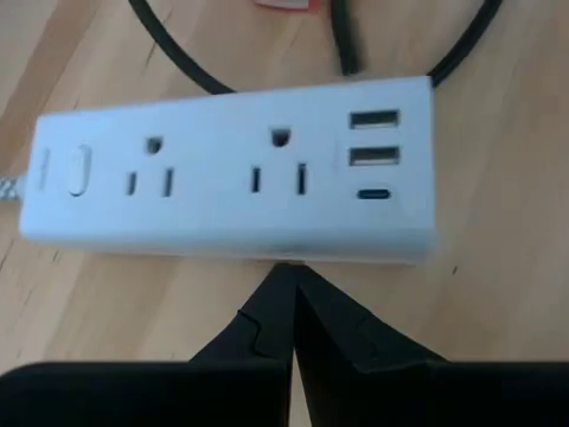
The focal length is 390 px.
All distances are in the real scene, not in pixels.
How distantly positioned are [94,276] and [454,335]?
0.14 m

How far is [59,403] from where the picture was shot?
34mm

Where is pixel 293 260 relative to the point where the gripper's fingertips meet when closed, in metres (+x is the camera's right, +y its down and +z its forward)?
(0.001, -0.003, 0.028)

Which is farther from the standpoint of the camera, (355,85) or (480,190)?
(480,190)

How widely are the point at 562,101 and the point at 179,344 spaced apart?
0.515 feet

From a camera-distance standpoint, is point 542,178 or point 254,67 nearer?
point 542,178

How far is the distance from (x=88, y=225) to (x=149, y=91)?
0.08 m

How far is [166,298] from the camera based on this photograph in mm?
148

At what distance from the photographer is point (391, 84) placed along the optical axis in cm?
10.5

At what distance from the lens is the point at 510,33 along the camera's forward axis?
0.14m

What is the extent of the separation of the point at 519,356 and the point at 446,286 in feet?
0.09

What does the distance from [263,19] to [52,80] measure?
0.11 m

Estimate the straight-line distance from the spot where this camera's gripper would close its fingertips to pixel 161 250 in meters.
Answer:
0.05

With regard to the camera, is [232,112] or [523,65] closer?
[232,112]

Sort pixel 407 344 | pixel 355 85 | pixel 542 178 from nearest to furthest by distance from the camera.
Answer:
1. pixel 407 344
2. pixel 355 85
3. pixel 542 178

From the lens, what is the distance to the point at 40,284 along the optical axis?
0.536ft

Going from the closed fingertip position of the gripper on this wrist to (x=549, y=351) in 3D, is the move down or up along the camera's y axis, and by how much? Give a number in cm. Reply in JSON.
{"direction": "down", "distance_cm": 2.1}

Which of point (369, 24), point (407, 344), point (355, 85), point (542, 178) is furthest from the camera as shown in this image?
point (369, 24)

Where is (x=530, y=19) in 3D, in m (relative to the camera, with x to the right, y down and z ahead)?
(0.085, -0.067, 0.139)

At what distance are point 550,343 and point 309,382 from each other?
0.264 ft

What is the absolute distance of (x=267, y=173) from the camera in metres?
0.11

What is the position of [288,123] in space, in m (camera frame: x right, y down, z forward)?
(0.001, -0.025, 0.109)

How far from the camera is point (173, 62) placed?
0.17 m

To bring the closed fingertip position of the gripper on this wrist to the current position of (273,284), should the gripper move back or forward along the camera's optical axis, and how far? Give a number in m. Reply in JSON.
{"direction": "back", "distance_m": 0.020}

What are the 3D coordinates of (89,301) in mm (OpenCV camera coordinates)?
(-82, 37, 156)

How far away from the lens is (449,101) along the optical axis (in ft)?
0.46

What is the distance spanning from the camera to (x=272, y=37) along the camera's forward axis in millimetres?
162
